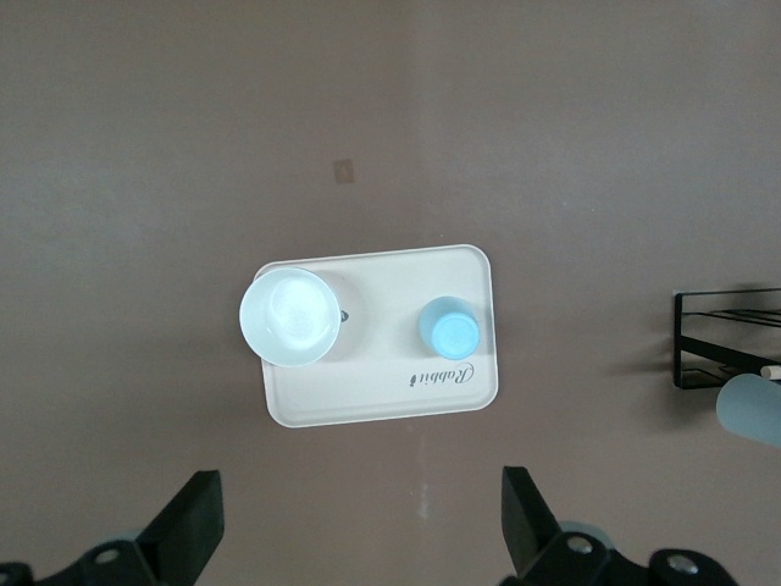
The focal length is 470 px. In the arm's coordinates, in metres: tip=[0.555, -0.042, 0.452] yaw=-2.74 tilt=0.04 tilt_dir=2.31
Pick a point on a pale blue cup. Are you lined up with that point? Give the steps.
Pale blue cup: pixel (448, 330)
Spot straight below the gripper: (382, 303)
Error right in the image ≈ 0.075 m
Error up in the image ≈ -0.020 m
Image right, in the arm's axes = (cos(yaw), sin(yaw)) = (cos(-2.74), sin(-2.74)) = (-0.920, -0.391)
Image up, in the arm's axes = (-sin(yaw), cos(yaw)) = (0.391, -0.920)
Move = error right * image right + error up * image up = 0.075 * (-0.920, -0.391) + (-0.020) * (0.391, -0.920) = (-0.077, -0.011) m
New position = tip + move = (0.555, -0.042) + (-0.077, -0.011) = (0.478, -0.053) m
Length of the move = sqrt((-0.077)^2 + (-0.011)^2) = 0.078 m
Lined up (within 0.02 m)? 0.078 >= 0.02, so no
